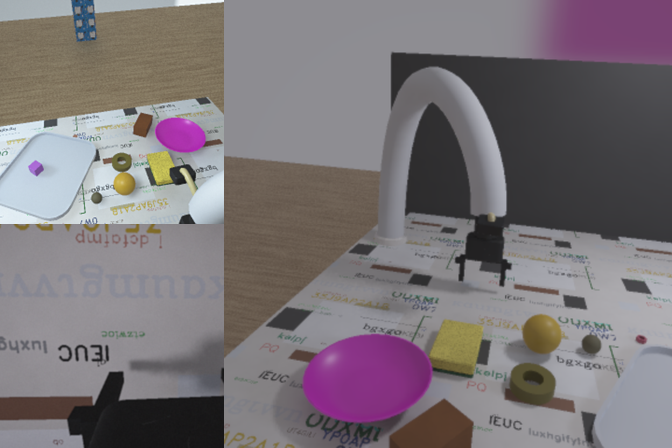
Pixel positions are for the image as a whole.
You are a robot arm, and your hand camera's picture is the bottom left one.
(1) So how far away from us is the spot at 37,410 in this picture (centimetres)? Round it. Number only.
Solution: 22
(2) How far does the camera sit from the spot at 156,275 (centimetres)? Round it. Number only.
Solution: 16
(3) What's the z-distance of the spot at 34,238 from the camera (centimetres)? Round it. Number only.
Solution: 17
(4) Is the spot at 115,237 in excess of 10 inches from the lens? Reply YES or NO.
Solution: NO
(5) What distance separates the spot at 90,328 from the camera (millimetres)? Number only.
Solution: 186
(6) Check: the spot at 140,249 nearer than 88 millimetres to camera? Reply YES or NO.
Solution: NO
